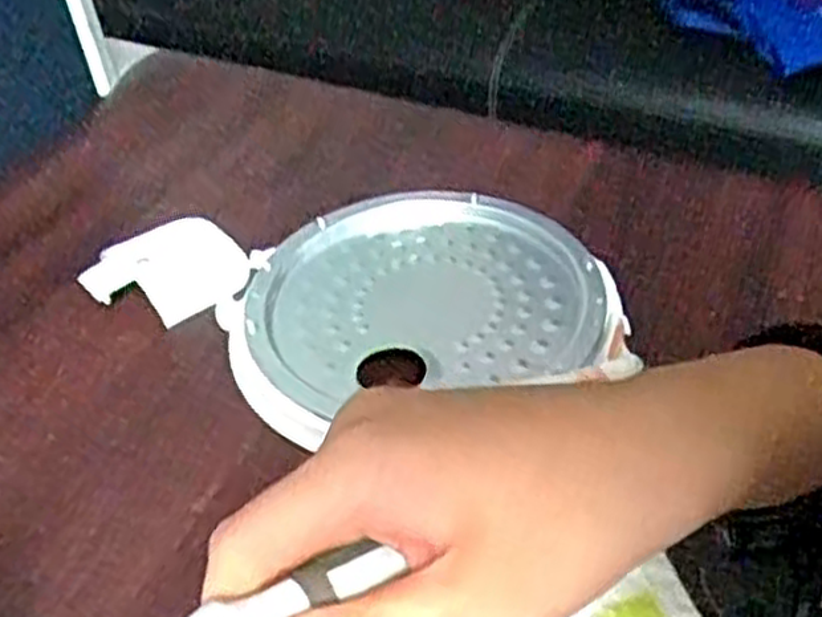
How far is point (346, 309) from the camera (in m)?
0.478
